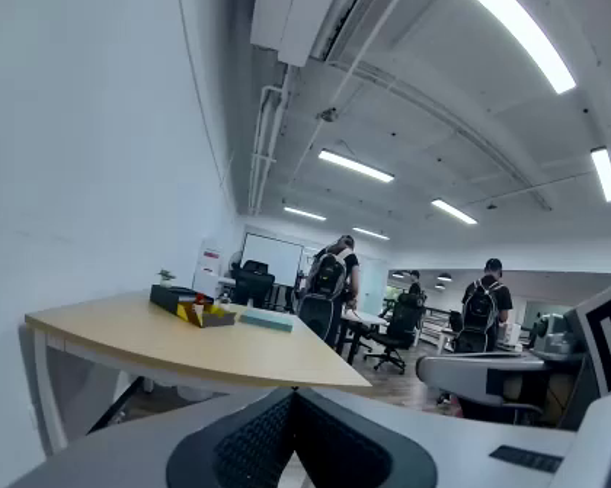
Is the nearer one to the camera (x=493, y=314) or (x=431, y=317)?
(x=493, y=314)

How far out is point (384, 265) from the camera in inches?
219.11

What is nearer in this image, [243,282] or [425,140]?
[243,282]

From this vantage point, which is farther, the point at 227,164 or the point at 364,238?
the point at 364,238

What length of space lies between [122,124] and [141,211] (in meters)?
0.508

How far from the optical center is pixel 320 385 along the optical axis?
1.643 feet

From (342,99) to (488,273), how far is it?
3052 millimetres

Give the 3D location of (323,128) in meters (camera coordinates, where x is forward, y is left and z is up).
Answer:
(3.807, -0.334, 2.087)

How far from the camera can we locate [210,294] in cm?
269.8

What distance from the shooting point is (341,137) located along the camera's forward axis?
3.964 m

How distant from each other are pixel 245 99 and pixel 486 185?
4.741 metres

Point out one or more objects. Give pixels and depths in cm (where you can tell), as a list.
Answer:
- boxes (192, 308)
- table (192, 339): 60.3 cm

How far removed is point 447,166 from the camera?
386.0cm

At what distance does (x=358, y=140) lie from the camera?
3.948 meters

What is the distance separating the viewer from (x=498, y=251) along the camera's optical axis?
4372mm

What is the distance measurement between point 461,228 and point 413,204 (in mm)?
1429

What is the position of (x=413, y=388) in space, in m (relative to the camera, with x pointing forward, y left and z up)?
(2.440, -1.515, -1.923)

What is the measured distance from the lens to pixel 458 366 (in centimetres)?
11.9
